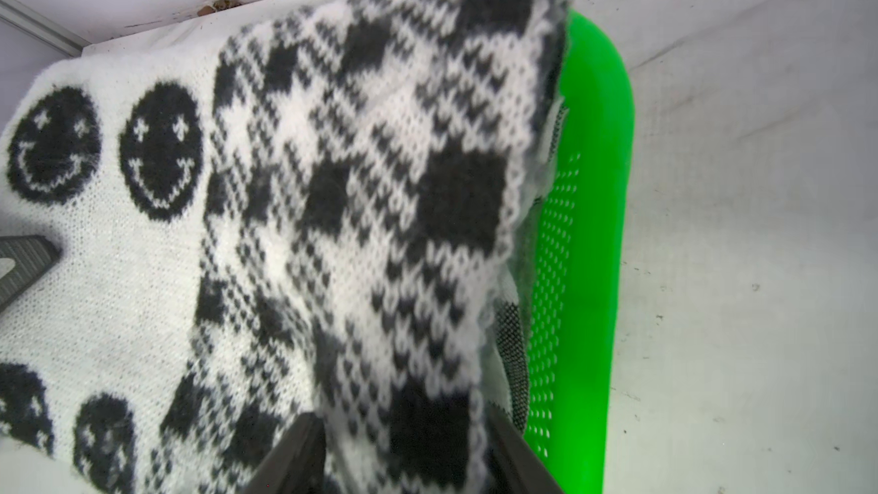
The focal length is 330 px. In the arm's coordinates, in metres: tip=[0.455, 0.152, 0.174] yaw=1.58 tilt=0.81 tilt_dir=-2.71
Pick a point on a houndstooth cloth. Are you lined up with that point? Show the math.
Houndstooth cloth: at (271, 185)
Where the gripper would land if lowered straight down: (485, 374)
Error right in the picture ≈ -0.042 m
Error up in the picture ≈ 0.071 m
Picture right, in the arm's axes = (cos(yaw), sin(yaw)) = (cos(1.58), sin(1.58)) = (-0.009, 1.000)
Picture up, in the arm's axes = (-sin(yaw), cos(yaw)) = (-1.000, -0.009)
Move = error right × picture right + error up × picture up = -0.042 × (-0.009, 1.000) + 0.071 × (-1.000, -0.009) = (-0.071, -0.043) m
Target = tip + move = (0.455, 0.152) + (-0.071, -0.043) = (0.384, 0.109) m
Length of the move = √((-0.071)² + (-0.043)²) = 0.083 m
Lined up (within 0.02 m)? 0.083 ≥ 0.02, so no
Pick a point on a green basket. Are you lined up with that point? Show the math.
Green basket: at (582, 212)
Where the gripper would land if lowered straight down: (485, 374)
Error right in the picture ≈ 0.060 m
Error up in the picture ≈ 0.071 m
Picture right, in the arm's axes = (cos(yaw), sin(yaw)) = (cos(1.58), sin(1.58)) = (-0.009, 1.000)
Picture up, in the arm's axes = (-sin(yaw), cos(yaw)) = (-1.000, -0.009)
Move = error right × picture right + error up × picture up = 0.060 × (-0.009, 1.000) + 0.071 × (-1.000, -0.009) = (-0.072, 0.059) m
Target = tip + move = (0.455, 0.152) + (-0.072, 0.059) = (0.383, 0.211) m
Length of the move = √((-0.072)² + 0.059²) = 0.093 m
Lined up (within 0.02 m)? 0.093 ≥ 0.02, so no
